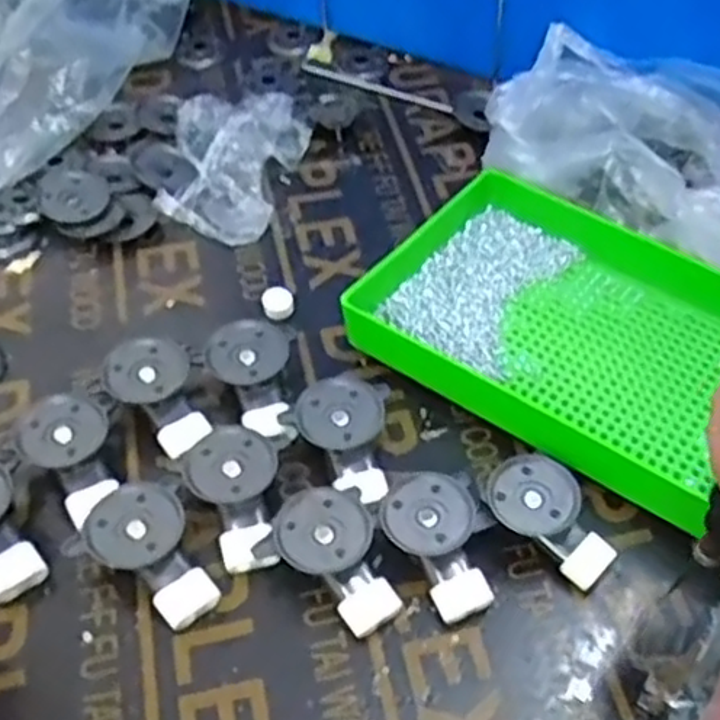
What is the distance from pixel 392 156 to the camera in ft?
2.03

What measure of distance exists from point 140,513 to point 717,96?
1.454 feet

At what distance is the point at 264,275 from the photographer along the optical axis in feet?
1.79

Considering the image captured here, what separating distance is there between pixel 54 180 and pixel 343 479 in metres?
0.30

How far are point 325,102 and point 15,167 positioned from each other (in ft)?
0.69

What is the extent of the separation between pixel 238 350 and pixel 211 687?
0.585 ft

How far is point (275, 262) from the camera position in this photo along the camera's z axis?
1.816 feet

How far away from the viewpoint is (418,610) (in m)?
0.39

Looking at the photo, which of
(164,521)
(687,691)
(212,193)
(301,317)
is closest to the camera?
(687,691)

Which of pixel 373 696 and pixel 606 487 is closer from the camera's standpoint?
pixel 373 696

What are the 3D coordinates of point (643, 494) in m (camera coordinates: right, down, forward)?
(0.137, 0.064, 0.395)

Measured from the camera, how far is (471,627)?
37.5cm

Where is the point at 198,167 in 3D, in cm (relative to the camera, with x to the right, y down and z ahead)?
(-10.4, -12.4, 60.3)

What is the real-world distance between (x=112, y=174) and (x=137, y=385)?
210 millimetres

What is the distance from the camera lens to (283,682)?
0.37 meters

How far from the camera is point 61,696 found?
1.210ft

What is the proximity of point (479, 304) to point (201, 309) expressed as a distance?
16.5 centimetres

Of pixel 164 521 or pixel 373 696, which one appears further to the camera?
pixel 164 521

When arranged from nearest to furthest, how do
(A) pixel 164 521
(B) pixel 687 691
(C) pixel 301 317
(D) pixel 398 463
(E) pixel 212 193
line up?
(B) pixel 687 691
(A) pixel 164 521
(D) pixel 398 463
(C) pixel 301 317
(E) pixel 212 193

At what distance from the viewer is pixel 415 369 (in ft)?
1.50

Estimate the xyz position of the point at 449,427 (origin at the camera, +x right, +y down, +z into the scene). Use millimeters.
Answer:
(48, 36, 450)

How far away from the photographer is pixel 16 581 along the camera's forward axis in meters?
0.40
